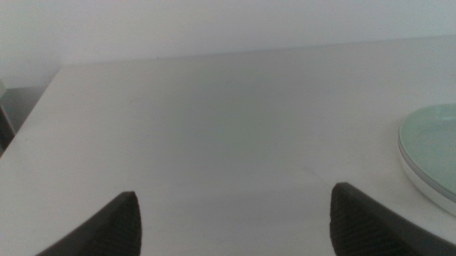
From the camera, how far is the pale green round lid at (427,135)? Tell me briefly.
Looks like 377 mm.
